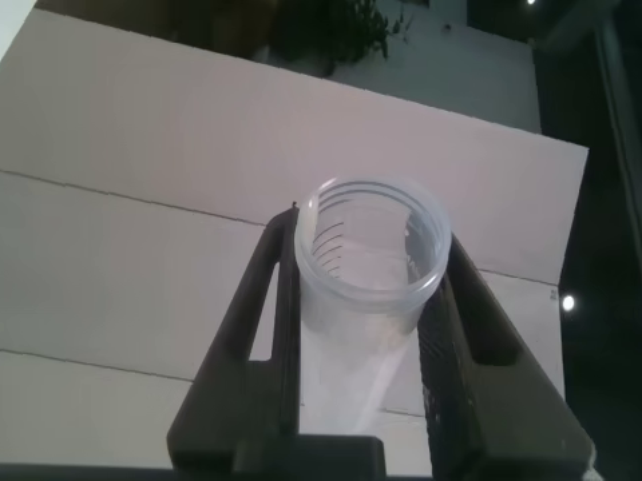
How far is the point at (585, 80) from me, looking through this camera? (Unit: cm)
It's 353.9cm away.
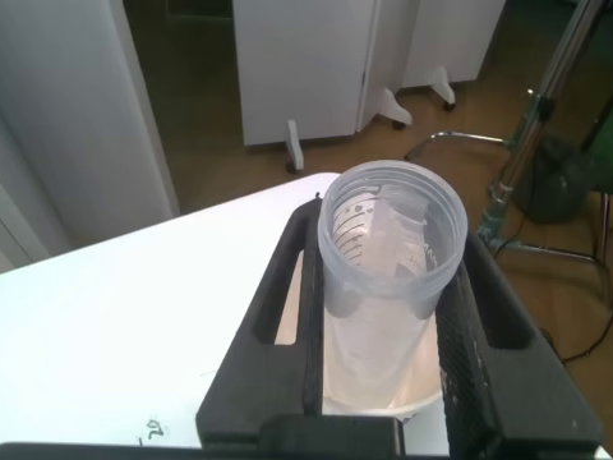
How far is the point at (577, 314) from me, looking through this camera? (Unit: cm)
It's 106.9cm away.
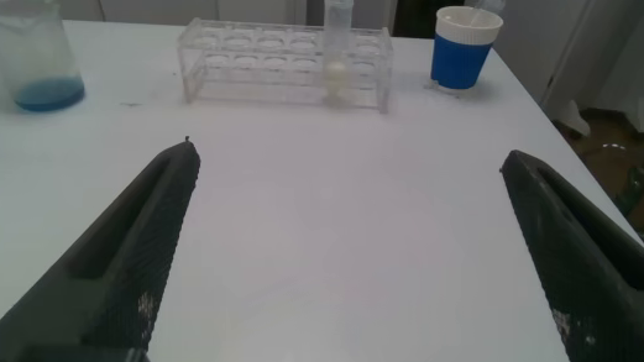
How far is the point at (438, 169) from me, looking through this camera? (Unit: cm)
It's 39.5cm away.
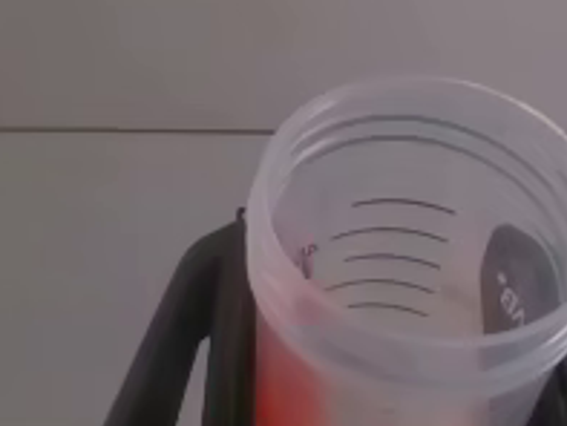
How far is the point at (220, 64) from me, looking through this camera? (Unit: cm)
It's 116.0cm away.
